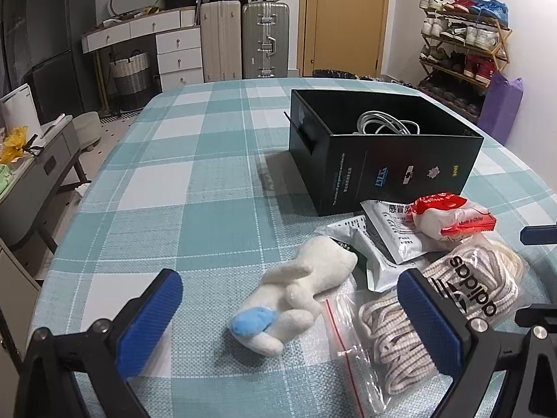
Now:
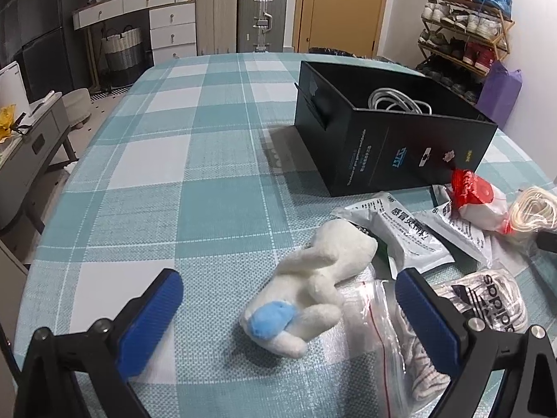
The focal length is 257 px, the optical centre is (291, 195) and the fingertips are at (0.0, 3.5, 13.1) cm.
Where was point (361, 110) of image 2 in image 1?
[339, 136]
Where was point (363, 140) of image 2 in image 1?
[342, 163]
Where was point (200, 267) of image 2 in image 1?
[197, 279]
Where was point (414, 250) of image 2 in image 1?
[392, 263]
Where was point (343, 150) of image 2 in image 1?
[325, 173]
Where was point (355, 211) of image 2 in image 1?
[338, 229]
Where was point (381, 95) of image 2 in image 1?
[368, 118]
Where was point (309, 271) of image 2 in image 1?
[287, 281]
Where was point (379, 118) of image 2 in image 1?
[357, 141]
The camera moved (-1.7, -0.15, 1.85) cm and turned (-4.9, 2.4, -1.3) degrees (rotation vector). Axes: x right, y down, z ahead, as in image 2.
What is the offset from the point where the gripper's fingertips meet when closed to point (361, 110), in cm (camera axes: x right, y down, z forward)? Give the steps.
In image 1: (339, 136)
Lens distortion: too large to triangulate
Depth by eye ≈ 14.8 cm
Right of the camera ≈ 4.4 cm
Down from the camera ≈ -5.2 cm
Offset = (right, down, depth) − fingertips = (4.4, -5.2, 14.8) − (0.0, 3.5, 13.1) = (4.4, -8.7, 1.7) cm
Between the fingers? no
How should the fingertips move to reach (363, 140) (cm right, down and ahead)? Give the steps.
In image 1: (342, 163)
Lens distortion: small
Corrected for the turn = (342, 163) rotated by (4.9, -2.4, 1.3) degrees = (332, 142)
Disparity in x = 332 − 363 = -31 px
Pixels from centre = 332 − 291 = 41 px
Depth = (focal length × move right − pixels from centre × move ahead) / disparity = (257 × (-1.7) − 41 × 1.85) / (-31) = (-436.9 − 75.85) / (-31) = -512.75 / (-31) = 16.5 cm
Right of the camera ≈ 4.8 cm
Down from the camera ≈ -3.7 cm
Offset = (right, down, depth) − fingertips = (4.8, -3.7, 16.5) − (0.0, 3.5, 13.1) = (4.8, -7.2, 3.4) cm
Between the fingers? no
